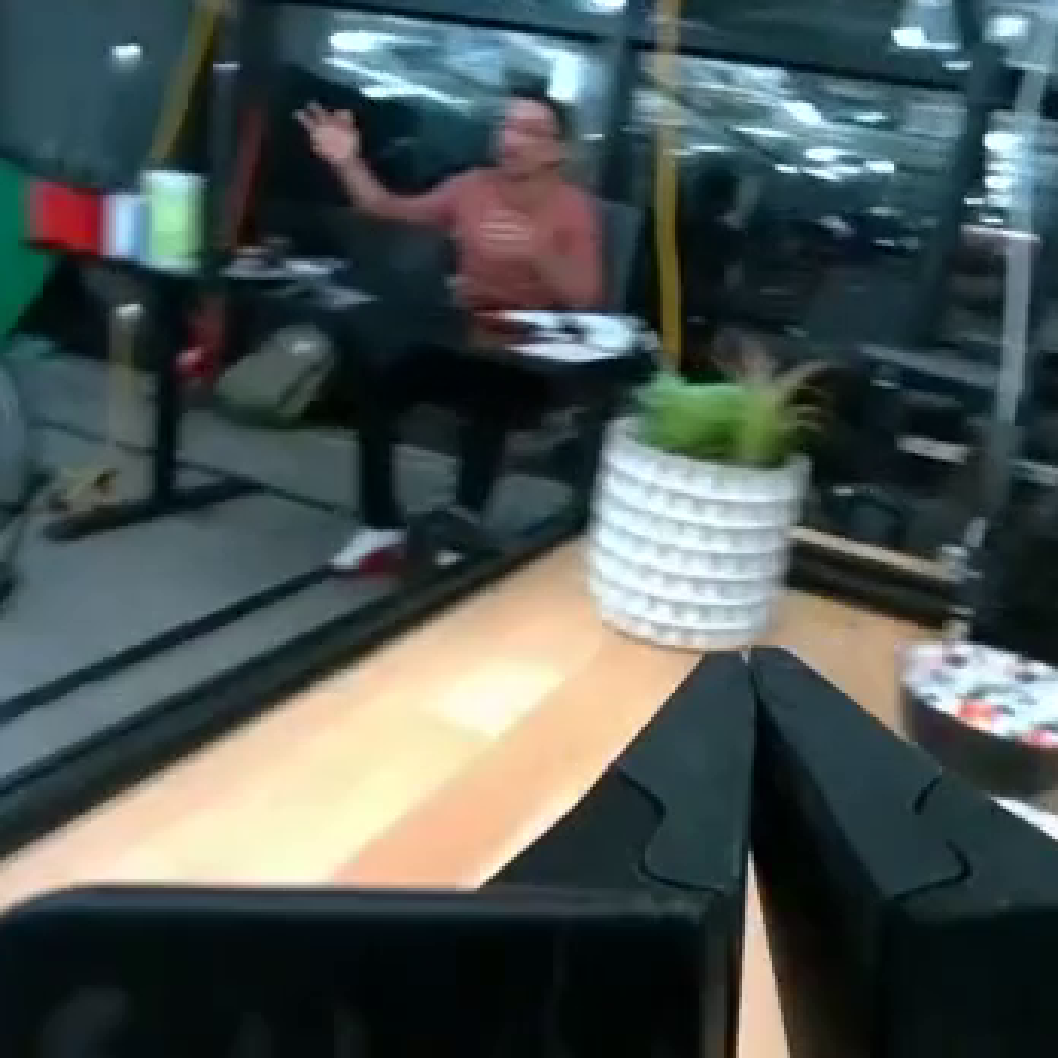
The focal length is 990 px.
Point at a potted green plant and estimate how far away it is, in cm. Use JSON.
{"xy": [700, 484], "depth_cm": 61.2}
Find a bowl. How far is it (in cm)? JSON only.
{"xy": [1019, 706], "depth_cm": 56.8}
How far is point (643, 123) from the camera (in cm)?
337.1
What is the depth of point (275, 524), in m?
2.96
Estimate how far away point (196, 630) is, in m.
2.24
